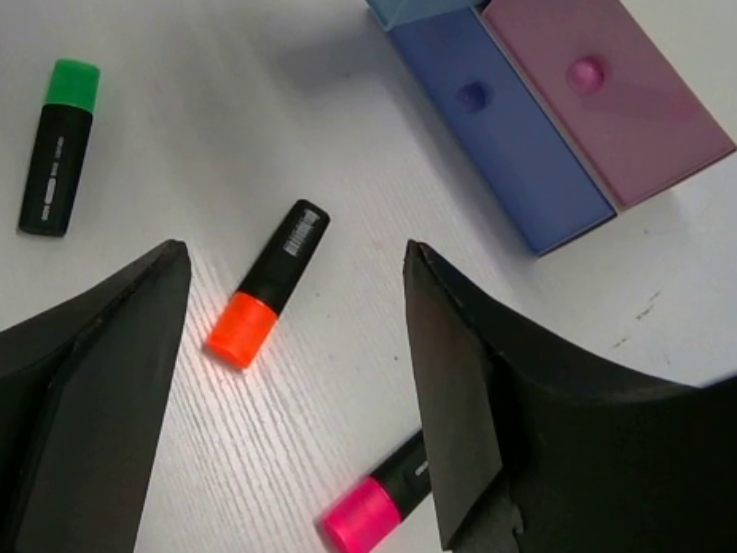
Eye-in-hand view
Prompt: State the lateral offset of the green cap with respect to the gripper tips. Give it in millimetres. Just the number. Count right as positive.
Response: -137

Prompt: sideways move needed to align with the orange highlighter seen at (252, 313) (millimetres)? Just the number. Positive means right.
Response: -31

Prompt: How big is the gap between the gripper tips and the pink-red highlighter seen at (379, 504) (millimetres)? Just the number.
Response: 215

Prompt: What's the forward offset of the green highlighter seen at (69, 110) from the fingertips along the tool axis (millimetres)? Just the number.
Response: 171

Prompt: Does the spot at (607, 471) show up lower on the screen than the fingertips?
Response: yes

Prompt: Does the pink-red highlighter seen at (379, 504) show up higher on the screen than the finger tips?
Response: no

